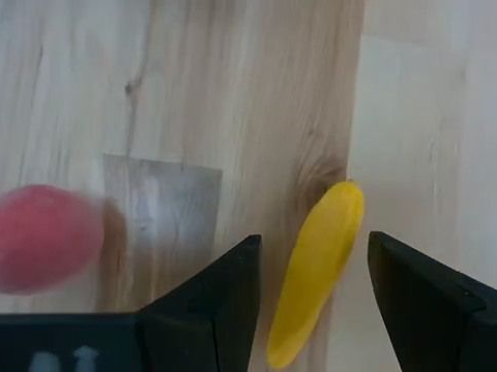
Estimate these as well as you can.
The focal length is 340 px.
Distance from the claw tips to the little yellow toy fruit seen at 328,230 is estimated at 0.8 cm.
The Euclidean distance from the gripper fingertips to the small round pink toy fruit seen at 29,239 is 7.9 cm.
